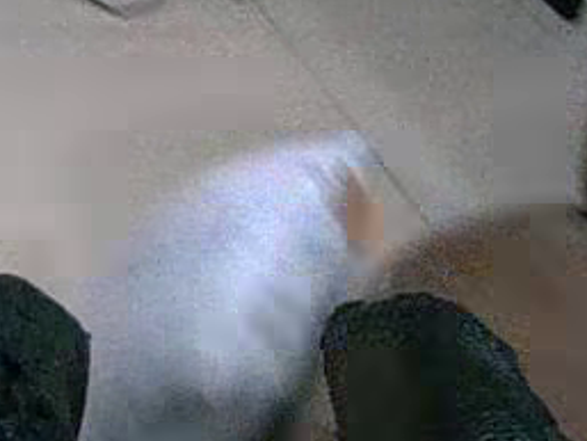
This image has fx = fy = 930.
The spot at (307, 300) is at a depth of 0.481 metres.
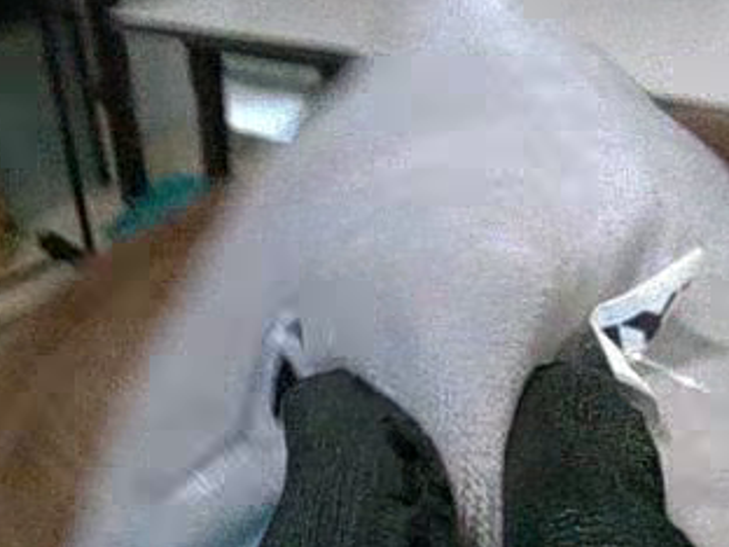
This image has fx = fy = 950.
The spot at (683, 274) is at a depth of 0.111 metres.
